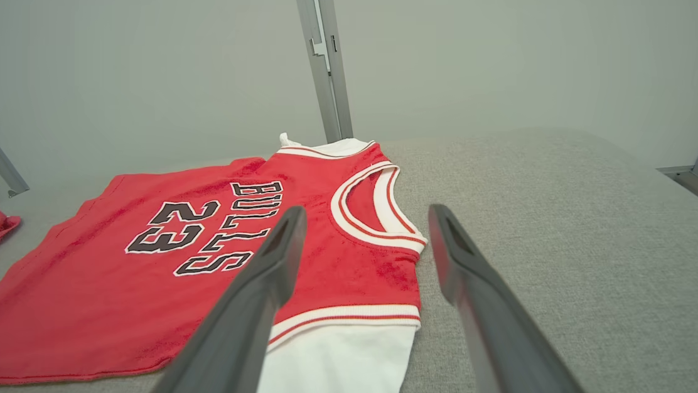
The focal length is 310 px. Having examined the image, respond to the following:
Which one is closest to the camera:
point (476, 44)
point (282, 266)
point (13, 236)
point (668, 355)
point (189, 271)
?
point (282, 266)

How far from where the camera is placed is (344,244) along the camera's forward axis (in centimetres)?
26.6

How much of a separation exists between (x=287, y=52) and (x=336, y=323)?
608mm

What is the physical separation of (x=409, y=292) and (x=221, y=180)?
27.1cm

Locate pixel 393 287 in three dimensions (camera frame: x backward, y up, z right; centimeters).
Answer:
(-22.4, -6.6, 3.2)

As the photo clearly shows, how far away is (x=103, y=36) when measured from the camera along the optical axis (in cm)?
62.7

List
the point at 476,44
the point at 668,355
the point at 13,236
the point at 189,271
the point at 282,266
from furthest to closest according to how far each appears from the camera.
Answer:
1. the point at 476,44
2. the point at 13,236
3. the point at 189,271
4. the point at 668,355
5. the point at 282,266

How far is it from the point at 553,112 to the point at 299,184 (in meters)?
0.664

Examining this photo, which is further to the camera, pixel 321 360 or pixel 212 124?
pixel 212 124

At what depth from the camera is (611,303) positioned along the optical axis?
20.2 centimetres

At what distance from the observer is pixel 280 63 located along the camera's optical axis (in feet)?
2.188

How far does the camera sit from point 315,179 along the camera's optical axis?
365 millimetres

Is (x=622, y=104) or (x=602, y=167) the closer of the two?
(x=602, y=167)

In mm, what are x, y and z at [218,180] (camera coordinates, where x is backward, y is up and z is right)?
(-384, 20, -159)

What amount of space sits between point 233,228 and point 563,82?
74.6cm

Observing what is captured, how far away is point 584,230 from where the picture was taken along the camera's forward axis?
0.257 m

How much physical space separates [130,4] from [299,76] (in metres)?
0.353

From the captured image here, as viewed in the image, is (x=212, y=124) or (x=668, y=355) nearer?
(x=668, y=355)

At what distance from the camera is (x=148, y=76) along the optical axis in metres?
0.675

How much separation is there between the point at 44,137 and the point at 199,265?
2.647 feet

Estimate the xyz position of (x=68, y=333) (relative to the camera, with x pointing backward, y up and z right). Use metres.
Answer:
(-0.232, -0.104, -0.212)

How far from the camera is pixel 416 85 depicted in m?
0.678

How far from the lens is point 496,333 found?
65mm
